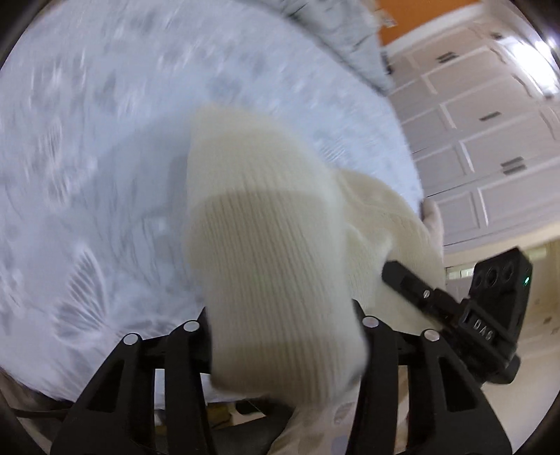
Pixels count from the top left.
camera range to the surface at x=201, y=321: 81 mm
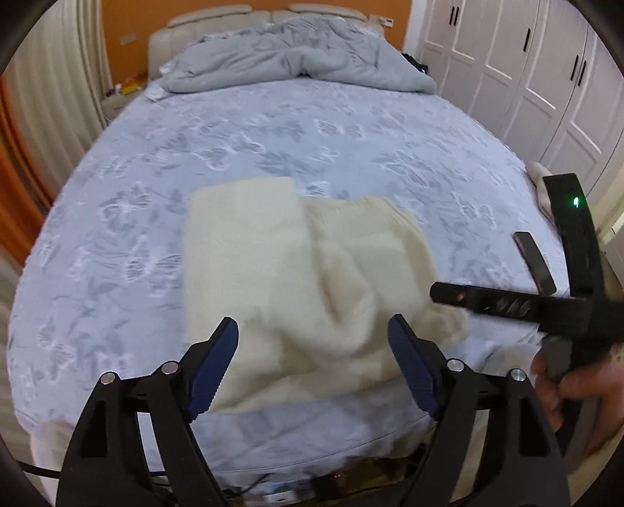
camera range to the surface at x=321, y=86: 811 mm
